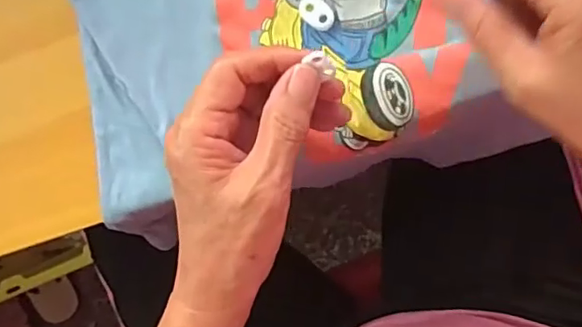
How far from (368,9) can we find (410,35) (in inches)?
1.18

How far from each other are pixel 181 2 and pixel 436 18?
0.516 ft

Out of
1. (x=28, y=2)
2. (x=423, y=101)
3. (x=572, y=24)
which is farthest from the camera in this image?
(x=28, y=2)

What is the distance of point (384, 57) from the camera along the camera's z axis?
1.090 feet

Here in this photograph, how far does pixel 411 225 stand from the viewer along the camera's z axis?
0.521m

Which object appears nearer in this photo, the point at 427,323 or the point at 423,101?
the point at 423,101

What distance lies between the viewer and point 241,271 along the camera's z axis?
0.876 ft

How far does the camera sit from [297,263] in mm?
518

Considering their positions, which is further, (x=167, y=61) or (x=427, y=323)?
(x=427, y=323)

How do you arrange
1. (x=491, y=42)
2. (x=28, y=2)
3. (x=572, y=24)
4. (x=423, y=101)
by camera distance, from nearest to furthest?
1. (x=572, y=24)
2. (x=491, y=42)
3. (x=423, y=101)
4. (x=28, y=2)

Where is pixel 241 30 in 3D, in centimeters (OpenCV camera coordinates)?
(-3.0, -8.2, 34.7)

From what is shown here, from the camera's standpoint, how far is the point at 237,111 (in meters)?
0.285

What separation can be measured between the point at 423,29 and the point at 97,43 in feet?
0.664

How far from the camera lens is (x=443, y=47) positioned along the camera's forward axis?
1.058 feet

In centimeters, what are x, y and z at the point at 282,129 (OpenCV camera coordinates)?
(-0.4, -1.6, 26.2)

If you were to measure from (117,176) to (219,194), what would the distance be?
129 mm

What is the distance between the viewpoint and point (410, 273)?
52.1 centimetres

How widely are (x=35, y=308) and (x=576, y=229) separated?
2.715ft

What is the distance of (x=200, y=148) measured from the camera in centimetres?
26.2

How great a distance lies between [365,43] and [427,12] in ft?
0.132

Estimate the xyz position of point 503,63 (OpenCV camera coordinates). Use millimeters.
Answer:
(98, -46, 255)

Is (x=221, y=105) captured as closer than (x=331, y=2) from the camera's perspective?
Yes

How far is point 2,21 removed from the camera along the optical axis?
0.377 m
